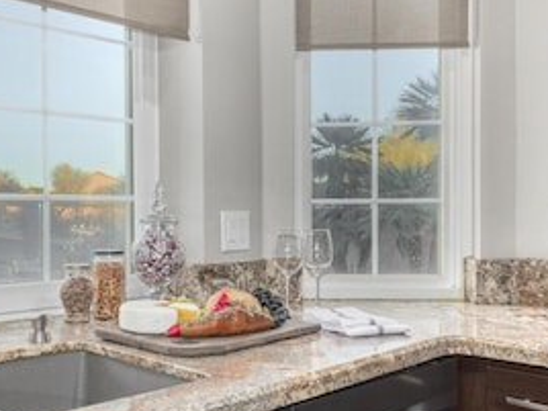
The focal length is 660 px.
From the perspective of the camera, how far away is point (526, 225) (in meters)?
2.39

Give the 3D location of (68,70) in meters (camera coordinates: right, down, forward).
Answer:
(-0.60, -0.40, 1.86)

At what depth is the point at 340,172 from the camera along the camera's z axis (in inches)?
93.2

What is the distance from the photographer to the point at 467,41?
2.38 metres

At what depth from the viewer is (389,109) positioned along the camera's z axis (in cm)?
241

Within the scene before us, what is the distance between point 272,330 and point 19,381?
586 millimetres

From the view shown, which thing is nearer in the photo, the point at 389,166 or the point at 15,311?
the point at 15,311

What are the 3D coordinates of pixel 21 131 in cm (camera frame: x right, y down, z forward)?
(-69, -20, 171)

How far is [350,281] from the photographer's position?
2348 mm

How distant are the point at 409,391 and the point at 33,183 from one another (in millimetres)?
1082

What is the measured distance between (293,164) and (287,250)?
415 millimetres

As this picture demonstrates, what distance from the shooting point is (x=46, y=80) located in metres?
1.79

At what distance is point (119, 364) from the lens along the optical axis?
1.34 m

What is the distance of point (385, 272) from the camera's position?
7.80 feet

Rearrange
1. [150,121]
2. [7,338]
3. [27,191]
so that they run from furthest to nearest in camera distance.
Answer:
[150,121] → [27,191] → [7,338]

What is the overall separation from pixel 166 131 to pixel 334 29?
676 millimetres

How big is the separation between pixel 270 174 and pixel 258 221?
16cm

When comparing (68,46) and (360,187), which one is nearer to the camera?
(68,46)

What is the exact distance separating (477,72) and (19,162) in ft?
5.09

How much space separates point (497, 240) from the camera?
237 cm

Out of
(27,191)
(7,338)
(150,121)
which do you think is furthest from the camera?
(150,121)

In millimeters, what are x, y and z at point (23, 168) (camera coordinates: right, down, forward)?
(-683, -102, 1705)

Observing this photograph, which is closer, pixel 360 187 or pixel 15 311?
pixel 15 311
